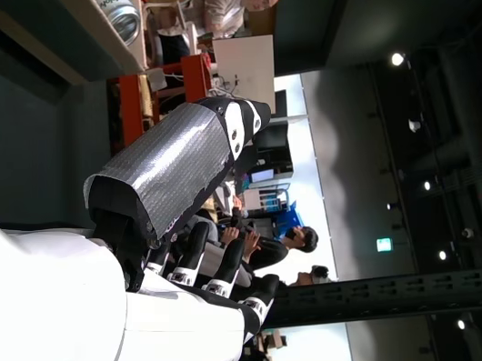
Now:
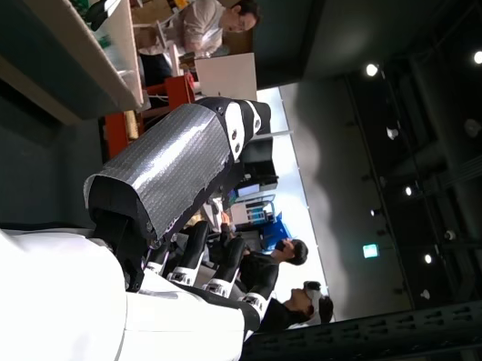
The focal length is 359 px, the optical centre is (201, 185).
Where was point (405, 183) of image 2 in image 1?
[424, 177]
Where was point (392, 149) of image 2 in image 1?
[413, 142]
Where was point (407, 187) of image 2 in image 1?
[426, 182]
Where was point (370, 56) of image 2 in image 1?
[397, 45]
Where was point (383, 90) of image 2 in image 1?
[408, 81]
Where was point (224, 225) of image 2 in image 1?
[235, 208]
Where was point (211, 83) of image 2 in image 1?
[228, 65]
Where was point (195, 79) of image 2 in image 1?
[213, 60]
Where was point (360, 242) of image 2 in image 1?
[374, 235]
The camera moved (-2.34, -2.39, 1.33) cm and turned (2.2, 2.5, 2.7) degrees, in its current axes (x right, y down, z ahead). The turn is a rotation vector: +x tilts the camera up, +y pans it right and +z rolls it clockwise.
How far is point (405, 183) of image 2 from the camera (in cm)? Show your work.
In image 1: (424, 177)
Lens distortion: small
With the camera's turn undone = (424, 177) rotated by (-2.2, -2.5, -2.7) degrees = (402, 181)
Parallax in x = 402 − 405 = -3 px, too small to triangulate
Depth by eye ≈ 544.2 cm
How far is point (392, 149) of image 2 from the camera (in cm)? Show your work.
In image 1: (413, 142)
Lens distortion: small
With the camera's turn undone = (413, 142) rotated by (-2.2, -2.5, -2.7) degrees = (390, 148)
Parallax in x = 390 − 392 = -2 px, too small to triangulate
Depth by eye ≈ 552.0 cm
